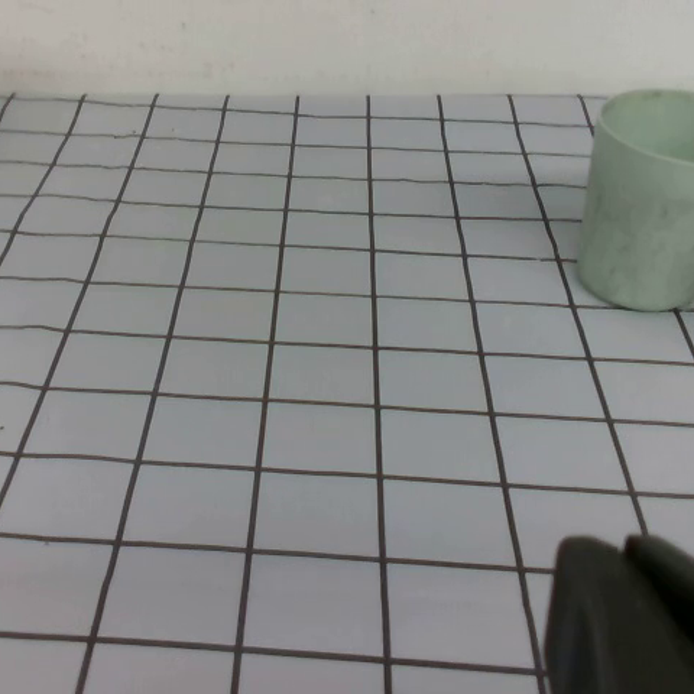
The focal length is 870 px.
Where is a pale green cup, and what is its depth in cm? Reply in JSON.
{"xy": [654, 200], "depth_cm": 35.2}
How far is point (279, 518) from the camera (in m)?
0.301
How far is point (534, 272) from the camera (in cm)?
41.1
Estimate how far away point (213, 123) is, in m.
0.512
